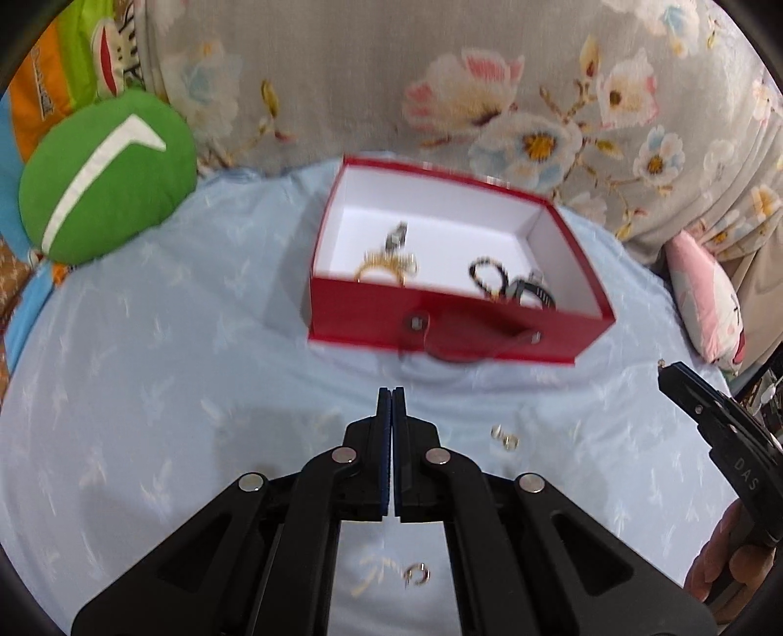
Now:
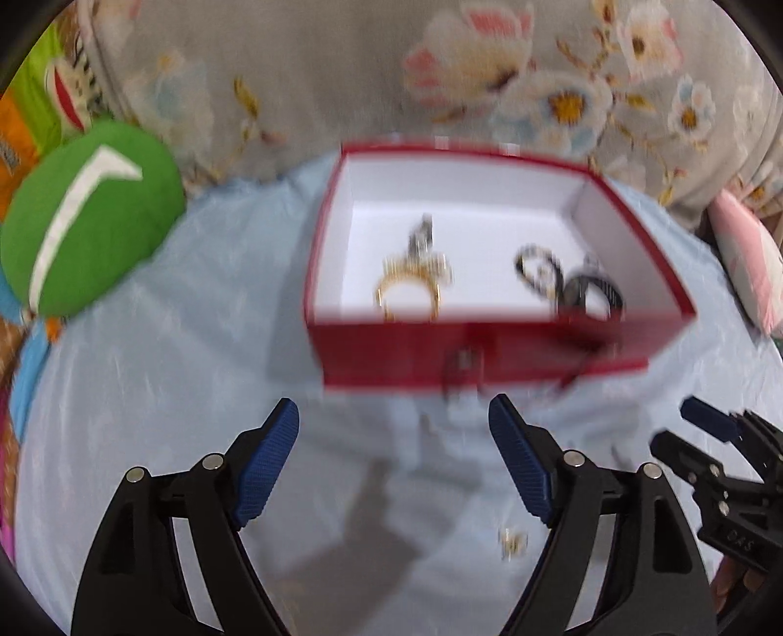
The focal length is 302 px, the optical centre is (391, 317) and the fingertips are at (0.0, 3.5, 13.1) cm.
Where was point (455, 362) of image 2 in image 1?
[410, 323]
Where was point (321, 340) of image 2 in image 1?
[316, 293]
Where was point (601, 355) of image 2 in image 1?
[526, 339]
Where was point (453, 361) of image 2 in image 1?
[408, 323]
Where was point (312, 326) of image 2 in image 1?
[314, 279]
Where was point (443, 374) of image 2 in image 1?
[400, 339]
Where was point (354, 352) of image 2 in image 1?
[338, 308]
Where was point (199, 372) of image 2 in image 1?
[206, 317]
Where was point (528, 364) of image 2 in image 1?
[467, 340]
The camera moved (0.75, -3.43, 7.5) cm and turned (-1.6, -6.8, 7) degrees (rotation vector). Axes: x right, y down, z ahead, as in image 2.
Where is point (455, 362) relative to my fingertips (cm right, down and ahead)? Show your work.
Same point in image 1: (410, 323)
Lens distortion: small
With the camera's turn undone = (410, 323) rotated by (1.6, 6.8, -7) degrees = (446, 310)
Disparity in y = 310 - 362 = -52 px
Pixels from centre = 310 - 317 = -7 px
Depth = (focal length * move down - pixels from centre * move ahead) / disparity = (302 * (-3.43) - (-7) * 7.5) / (-52) = (-1035.86 - (-52.5)) / (-52) = -983.36 / (-52) = 18.9 cm
Right of the camera = (x - centre x) * depth / focal length = (455 - 391) * 18.9 / 302 = 4.0 cm
Down from the camera = (y - centre y) * depth / focal length = (362 - 317) * 18.9 / 302 = 2.8 cm
From the fingertips = (right, down, depth) - fingertips = (4.0, 2.8, 18.9) - (0.0, 3.5, 13.1) = (4.0, -0.7, 5.8) cm
Between the fingers? no
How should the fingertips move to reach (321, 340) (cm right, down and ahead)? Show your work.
Same point in image 1: (316, 293)
Lens distortion: small
With the camera's turn undone = (316, 293) rotated by (1.6, 6.8, -7) degrees = (350, 292)
Disparity in y = 292 - 340 = -48 px
Pixels from centre = 292 - 317 = -25 px
Depth = (focal length * move down - pixels from centre * move ahead) / disparity = (302 * (-3.43) - (-25) * 7.5) / (-48) = (-1035.86 - (-187.5)) / (-48) = -848.36 / (-48) = 17.7 cm
Right of the camera = (x - centre x) * depth / focal length = (321 - 391) * 17.7 / 302 = -4.1 cm
Down from the camera = (y - centre y) * depth / focal length = (340 - 317) * 17.7 / 302 = 1.3 cm
From the fingertips = (right, down, depth) - fingertips = (-4.1, 1.3, 17.7) - (0.0, 3.5, 13.1) = (-4.1, -2.2, 4.6) cm
Between the fingers? no
